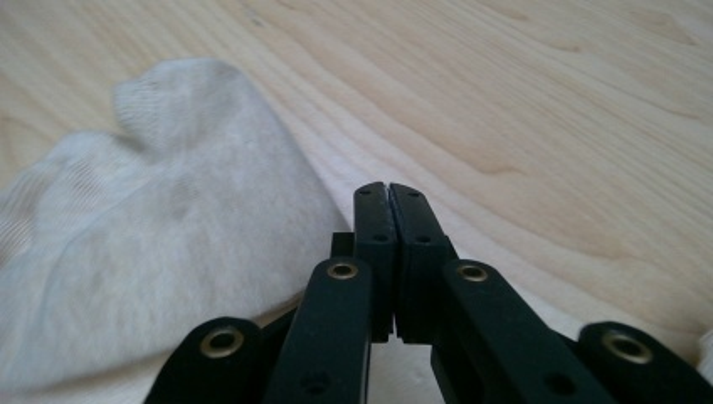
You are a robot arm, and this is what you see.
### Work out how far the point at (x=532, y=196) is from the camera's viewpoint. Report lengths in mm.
It's about 143 millimetres away.

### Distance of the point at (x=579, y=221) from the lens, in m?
Its depth is about 0.140 metres.

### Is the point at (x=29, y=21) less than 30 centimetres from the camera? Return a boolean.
true

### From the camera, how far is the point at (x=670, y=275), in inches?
Looks like 5.2 inches.

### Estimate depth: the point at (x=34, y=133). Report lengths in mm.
About 134 millimetres from the camera.

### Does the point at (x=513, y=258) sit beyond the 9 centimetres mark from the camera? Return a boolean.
true

